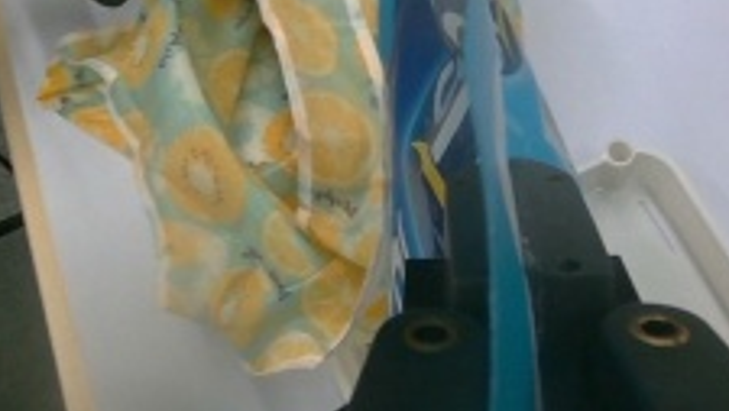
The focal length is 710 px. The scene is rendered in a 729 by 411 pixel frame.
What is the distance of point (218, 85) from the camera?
1.401 feet

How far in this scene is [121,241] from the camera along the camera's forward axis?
45.1 centimetres

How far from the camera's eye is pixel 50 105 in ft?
1.57

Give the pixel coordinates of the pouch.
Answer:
(445, 95)

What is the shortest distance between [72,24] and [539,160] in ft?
1.55

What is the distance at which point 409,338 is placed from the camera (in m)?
0.07

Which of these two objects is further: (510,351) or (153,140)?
(153,140)

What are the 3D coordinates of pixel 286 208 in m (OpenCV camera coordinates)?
(-0.036, 0.001, 0.347)

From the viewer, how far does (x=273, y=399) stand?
400 mm

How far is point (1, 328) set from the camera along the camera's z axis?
0.55m

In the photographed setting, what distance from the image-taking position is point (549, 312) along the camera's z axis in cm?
8.1

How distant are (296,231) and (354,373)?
99 millimetres

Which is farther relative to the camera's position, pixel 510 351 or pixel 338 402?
pixel 338 402

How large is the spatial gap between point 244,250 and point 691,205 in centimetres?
22.8

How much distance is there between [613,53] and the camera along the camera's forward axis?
0.42m

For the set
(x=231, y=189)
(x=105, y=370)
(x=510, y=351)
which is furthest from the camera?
(x=105, y=370)

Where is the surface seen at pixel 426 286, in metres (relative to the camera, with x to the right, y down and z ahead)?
(0.008, 0.010, 0.091)

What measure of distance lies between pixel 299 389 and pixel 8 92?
0.30 m
